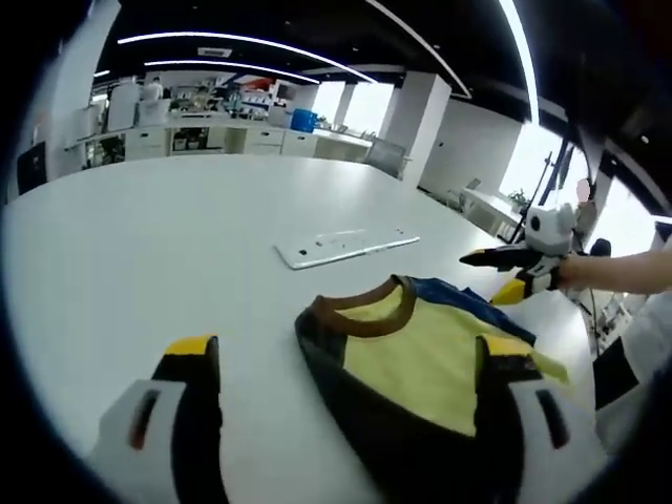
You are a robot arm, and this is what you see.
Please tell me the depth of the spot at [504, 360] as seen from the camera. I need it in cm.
6.6 cm
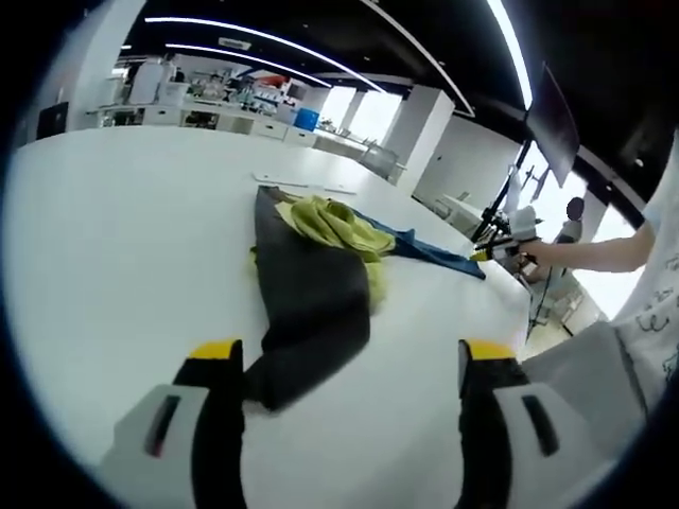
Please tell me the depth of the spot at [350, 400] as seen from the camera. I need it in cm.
14.6 cm
